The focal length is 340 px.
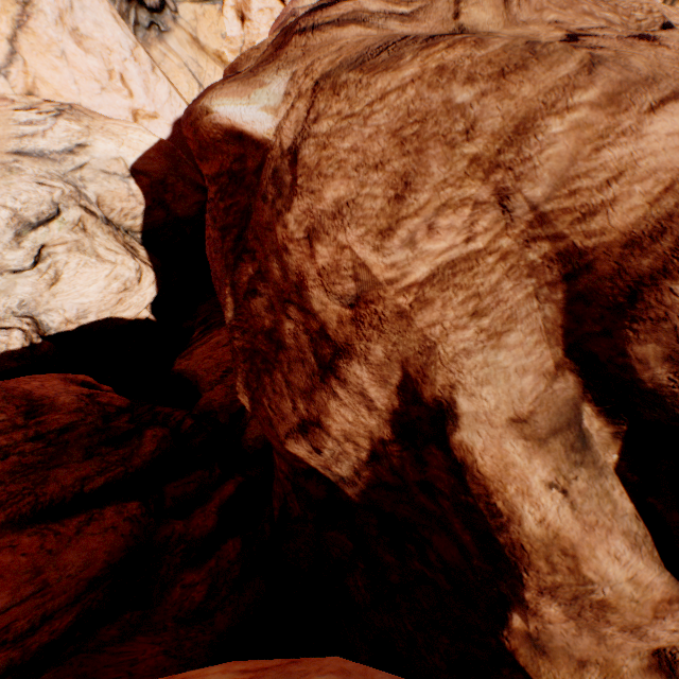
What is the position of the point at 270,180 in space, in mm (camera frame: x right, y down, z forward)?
(-1042, -2378, 5090)

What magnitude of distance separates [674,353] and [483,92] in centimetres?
352

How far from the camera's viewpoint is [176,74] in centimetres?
2045

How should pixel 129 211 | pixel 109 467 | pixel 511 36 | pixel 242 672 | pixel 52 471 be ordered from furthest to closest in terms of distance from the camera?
pixel 129 211 > pixel 109 467 > pixel 52 471 > pixel 511 36 > pixel 242 672

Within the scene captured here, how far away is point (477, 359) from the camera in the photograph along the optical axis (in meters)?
4.09

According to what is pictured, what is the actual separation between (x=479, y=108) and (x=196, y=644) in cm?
1103

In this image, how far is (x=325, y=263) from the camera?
181 inches

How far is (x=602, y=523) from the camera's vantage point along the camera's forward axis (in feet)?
12.8

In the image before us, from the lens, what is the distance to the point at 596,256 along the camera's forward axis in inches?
147

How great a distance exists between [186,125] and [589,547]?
8953 millimetres

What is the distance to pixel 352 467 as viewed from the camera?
242 inches

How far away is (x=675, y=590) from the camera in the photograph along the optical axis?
3.91 m

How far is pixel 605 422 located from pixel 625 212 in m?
2.39

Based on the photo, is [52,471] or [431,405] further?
[52,471]

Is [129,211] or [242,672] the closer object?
[242,672]

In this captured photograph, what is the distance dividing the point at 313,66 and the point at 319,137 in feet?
4.21

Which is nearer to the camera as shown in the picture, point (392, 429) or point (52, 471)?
point (392, 429)

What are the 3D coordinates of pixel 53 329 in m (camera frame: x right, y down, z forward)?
(-9.56, -0.34, 11.35)

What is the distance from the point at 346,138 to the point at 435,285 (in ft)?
7.48

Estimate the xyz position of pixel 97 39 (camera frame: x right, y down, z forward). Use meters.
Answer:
(-9.57, -11.84, 13.41)

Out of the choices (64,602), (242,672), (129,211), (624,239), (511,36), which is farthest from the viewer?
(129,211)

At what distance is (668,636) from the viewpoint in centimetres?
417

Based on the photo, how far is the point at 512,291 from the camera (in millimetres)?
4137
